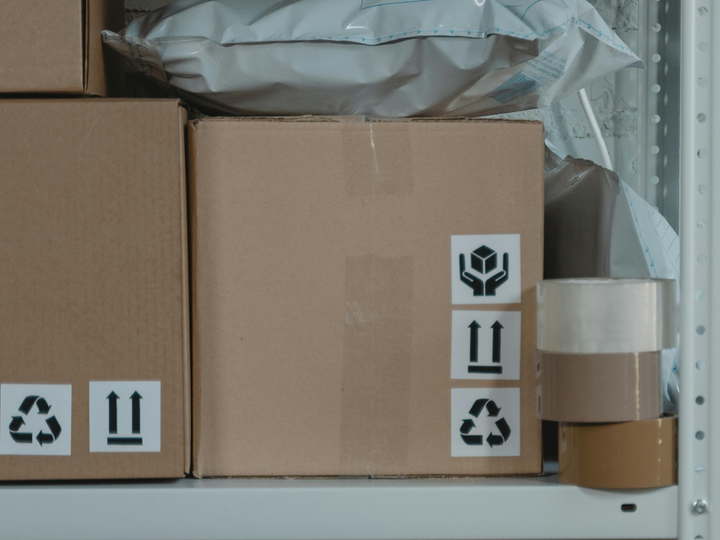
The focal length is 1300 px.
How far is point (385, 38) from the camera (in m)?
1.046
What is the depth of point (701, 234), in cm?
100.9
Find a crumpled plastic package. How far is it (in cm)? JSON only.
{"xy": [378, 41], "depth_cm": 104.7}
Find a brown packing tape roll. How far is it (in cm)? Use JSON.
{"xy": [599, 386], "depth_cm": 98.6}
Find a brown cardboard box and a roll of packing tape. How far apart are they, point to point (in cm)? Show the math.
Brown cardboard box: at (365, 294), depth ≈ 104.9 cm
Roll of packing tape: at (605, 316), depth ≈ 98.3 cm
Gap in the image plane ≈ 18.8 cm
Depth gap = 104.9 − 98.3 = 6.6 cm
Total distance = √(gap in the image plane² + depth gap²) = √(18.8² + 6.6²) = 19.9 cm
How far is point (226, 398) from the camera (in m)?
1.054
